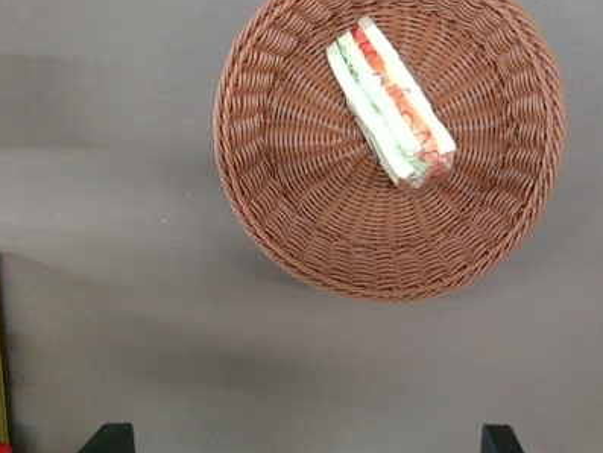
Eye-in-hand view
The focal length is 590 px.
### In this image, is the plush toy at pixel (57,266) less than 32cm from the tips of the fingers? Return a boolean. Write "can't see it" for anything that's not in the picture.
can't see it

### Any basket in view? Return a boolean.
True

